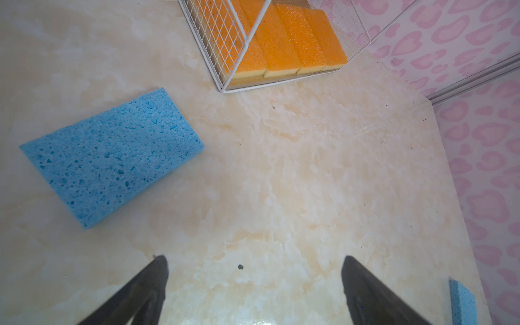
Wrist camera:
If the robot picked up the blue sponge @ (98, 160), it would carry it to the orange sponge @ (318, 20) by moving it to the right in the frame.
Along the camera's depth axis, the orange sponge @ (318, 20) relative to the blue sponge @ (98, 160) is farther.
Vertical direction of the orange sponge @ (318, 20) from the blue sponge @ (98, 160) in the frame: up
